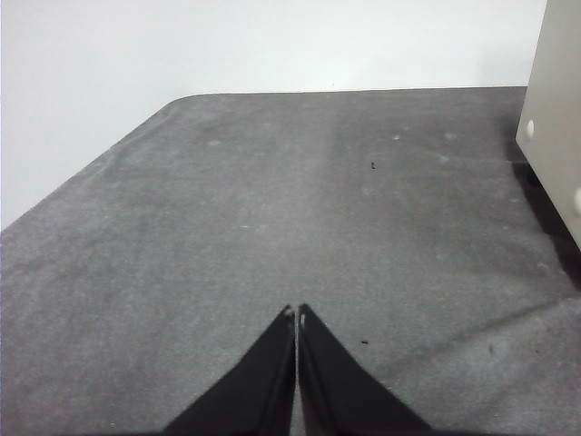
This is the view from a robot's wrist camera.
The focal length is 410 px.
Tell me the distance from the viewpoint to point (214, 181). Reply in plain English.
The z-distance from the camera to point (214, 181) is 0.451 m.
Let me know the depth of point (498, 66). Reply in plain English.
The distance between the lens and point (498, 66) is 0.642 m.
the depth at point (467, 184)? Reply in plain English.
The image puts point (467, 184) at a depth of 0.405 m.
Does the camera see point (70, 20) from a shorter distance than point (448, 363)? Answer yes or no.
no
